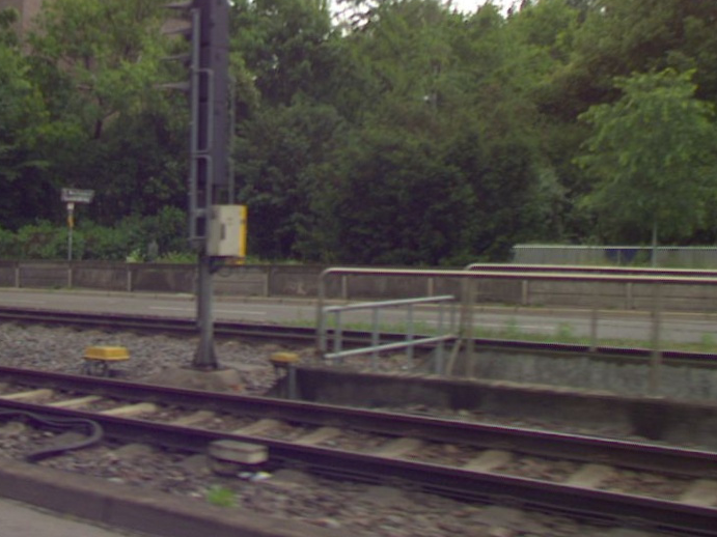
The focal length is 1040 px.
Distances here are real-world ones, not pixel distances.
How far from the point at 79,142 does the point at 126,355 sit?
24.9 m

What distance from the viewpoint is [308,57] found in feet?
139

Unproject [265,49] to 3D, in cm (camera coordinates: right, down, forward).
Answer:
(-389, -885, 4277)

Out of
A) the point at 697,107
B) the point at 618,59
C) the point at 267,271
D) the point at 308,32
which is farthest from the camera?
the point at 618,59

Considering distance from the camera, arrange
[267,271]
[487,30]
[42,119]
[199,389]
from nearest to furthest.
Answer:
[199,389]
[267,271]
[42,119]
[487,30]

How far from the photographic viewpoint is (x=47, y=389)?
9.59m

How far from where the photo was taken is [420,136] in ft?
91.6

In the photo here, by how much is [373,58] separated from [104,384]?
4015 cm

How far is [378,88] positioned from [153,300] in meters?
22.2

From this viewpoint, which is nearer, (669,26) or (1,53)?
(1,53)

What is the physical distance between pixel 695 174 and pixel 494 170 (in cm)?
842

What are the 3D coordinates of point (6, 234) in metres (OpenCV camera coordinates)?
(-12.95, -1.18, 36.68)

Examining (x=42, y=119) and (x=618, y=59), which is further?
(x=618, y=59)

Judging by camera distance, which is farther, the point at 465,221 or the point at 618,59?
the point at 618,59

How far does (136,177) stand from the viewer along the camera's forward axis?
38080mm

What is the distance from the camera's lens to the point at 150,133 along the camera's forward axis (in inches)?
1528

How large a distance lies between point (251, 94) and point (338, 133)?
24.5 feet

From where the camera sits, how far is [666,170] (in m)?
27.6

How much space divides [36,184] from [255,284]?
1357 centimetres

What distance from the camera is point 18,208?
36621 millimetres

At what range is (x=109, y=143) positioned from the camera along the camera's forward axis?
4170 centimetres

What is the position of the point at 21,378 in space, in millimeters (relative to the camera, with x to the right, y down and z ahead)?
(-3285, 1063, 9786)

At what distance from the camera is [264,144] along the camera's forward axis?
34420 millimetres
